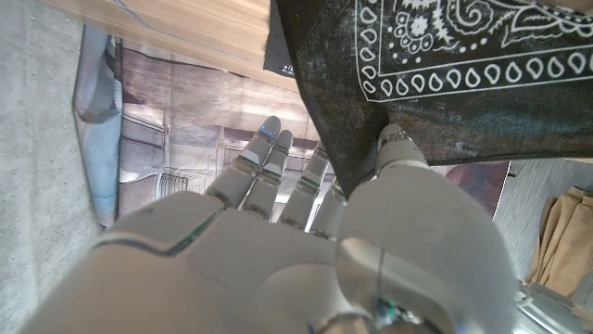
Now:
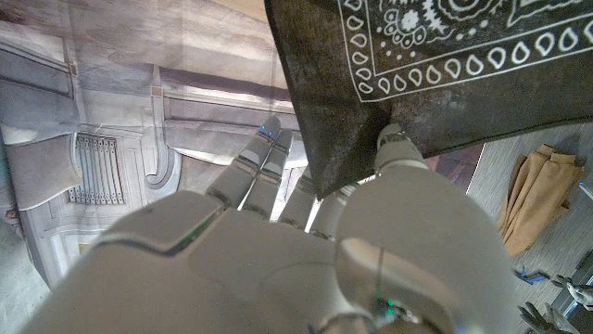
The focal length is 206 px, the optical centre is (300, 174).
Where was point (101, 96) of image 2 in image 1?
[182, 148]
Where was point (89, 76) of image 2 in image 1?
[176, 134]
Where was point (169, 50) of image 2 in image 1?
[232, 116]
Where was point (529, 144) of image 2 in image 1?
[559, 185]
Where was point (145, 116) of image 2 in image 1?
[211, 162]
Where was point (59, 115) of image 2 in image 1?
[153, 161]
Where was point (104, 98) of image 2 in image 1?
[184, 149]
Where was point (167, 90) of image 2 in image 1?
[228, 143]
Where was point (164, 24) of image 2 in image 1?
[231, 99]
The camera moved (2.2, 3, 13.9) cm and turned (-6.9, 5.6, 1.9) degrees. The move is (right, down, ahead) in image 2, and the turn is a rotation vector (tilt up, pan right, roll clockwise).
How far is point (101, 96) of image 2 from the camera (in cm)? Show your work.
In image 1: (182, 148)
Lens distortion: small
Without the rotation = (182, 148) rotated by (6.9, -5.6, -1.9) degrees = (149, 124)
Disparity in x = 149 - 101 = 48 px
Pixels from centre = 149 - 300 = -151 px
Depth = (focal length × move right - pixels from centre × move ahead) / disparity = (206 × 2.2 - (-151) × 13.9) / 48 = (453.2 - (-2098.9)) / 48 = 2552.1 / 48 = 53.2 cm
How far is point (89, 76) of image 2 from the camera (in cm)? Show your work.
In image 1: (176, 134)
Lens distortion: small, but non-square pixels can throw off triangulation
Depth by eye ≈ 50.8 cm
